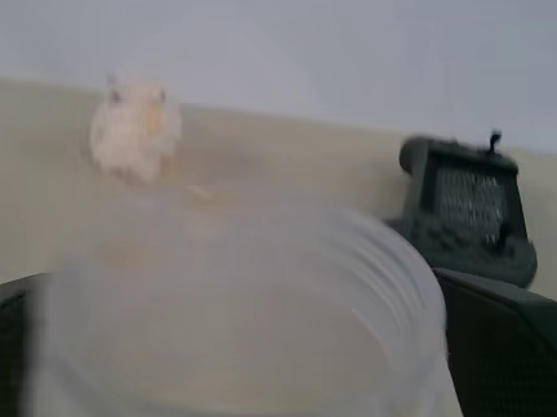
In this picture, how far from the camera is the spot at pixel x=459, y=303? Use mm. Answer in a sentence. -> In this image, the depth of the spot at pixel x=459, y=303 is roughly 88 mm.
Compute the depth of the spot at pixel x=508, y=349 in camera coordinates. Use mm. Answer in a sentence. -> The spot at pixel x=508, y=349 is at a depth of 76 mm.
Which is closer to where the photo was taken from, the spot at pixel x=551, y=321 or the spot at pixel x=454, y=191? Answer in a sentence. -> In the depth comparison of the spot at pixel x=551, y=321 and the spot at pixel x=454, y=191, the closer one is the spot at pixel x=551, y=321.
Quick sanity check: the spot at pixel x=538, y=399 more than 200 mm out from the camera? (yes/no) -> no
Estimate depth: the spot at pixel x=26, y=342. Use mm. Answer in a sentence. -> By my estimate, the spot at pixel x=26, y=342 is 73 mm from the camera.
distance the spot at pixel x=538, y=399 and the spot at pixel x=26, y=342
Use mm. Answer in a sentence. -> The actual distance between the spot at pixel x=538, y=399 and the spot at pixel x=26, y=342 is close to 74 mm.
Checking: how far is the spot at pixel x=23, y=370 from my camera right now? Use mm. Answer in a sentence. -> Seen from the camera, the spot at pixel x=23, y=370 lies at a depth of 72 mm.
